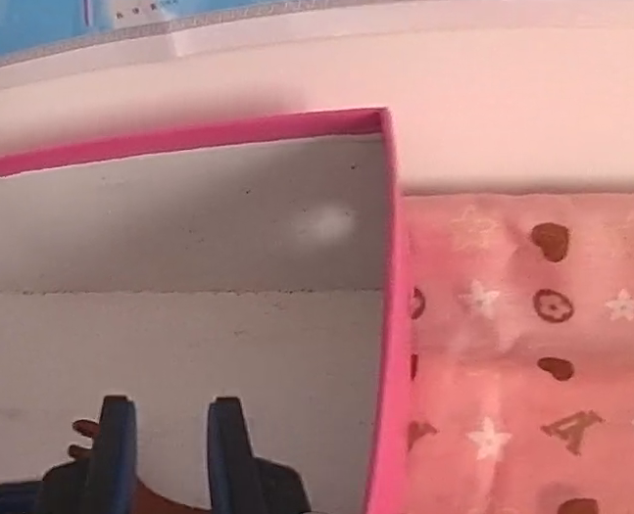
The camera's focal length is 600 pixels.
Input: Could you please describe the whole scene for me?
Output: Two dark gripper jaws reach over an open box with a pale interior and bright pink edges, with part of a brown object visible around the jaws. To the right lies a pink cloth printed with stars, hearts and letters, and behind them is a pale surface with something blue at the top left.
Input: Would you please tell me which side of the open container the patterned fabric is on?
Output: The right side, next to it
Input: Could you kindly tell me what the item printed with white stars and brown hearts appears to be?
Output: A pink piece of cloth
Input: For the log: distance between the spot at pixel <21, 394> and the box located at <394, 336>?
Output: approx 9.1 inches
